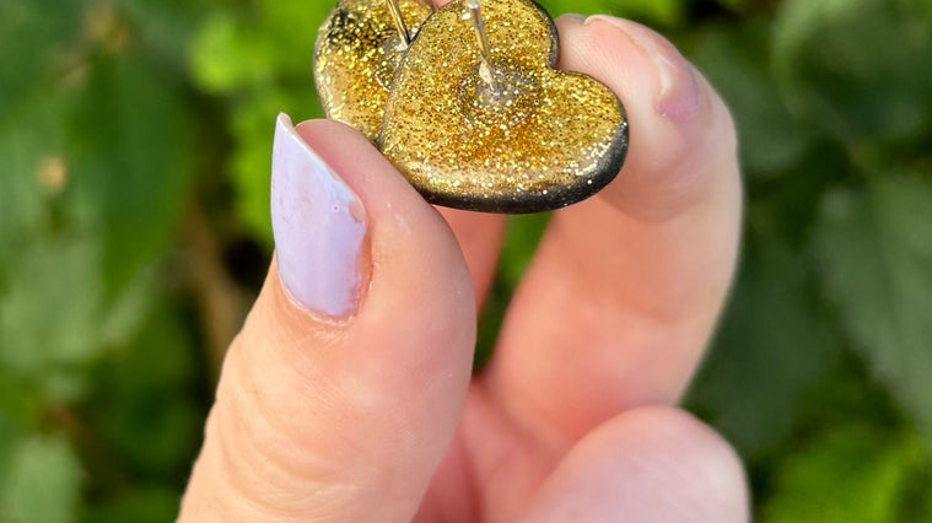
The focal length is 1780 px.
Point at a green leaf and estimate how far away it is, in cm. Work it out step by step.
Pixel: (900, 282)
Edge pixels: (877, 178), (931, 416)
Span in pixels = √((931 - 877)² + (416 - 178)²) = 244 px
Actual span ≈ 5.0 cm
Distance = focal length × actual span / span in pixels = 1780 × 5.0 / 244 = 36.5 cm
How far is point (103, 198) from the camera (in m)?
0.390
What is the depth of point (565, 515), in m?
0.298
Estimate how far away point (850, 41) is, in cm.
38.4
